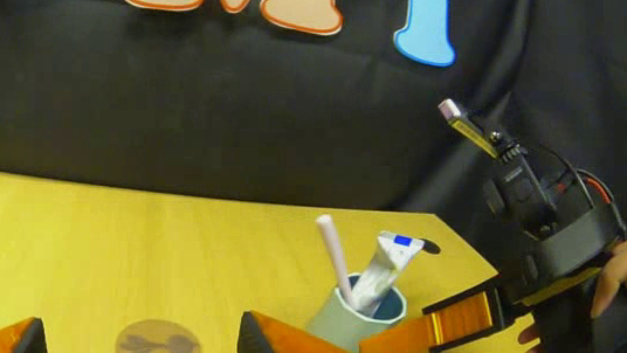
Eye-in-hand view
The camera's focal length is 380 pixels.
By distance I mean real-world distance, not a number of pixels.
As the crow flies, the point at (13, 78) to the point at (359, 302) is 542 mm.
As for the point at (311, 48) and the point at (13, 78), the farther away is the point at (311, 48).
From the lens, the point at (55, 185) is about 484 mm away.
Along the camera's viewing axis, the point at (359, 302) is 352 mm out.
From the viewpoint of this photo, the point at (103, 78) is 444 mm away.
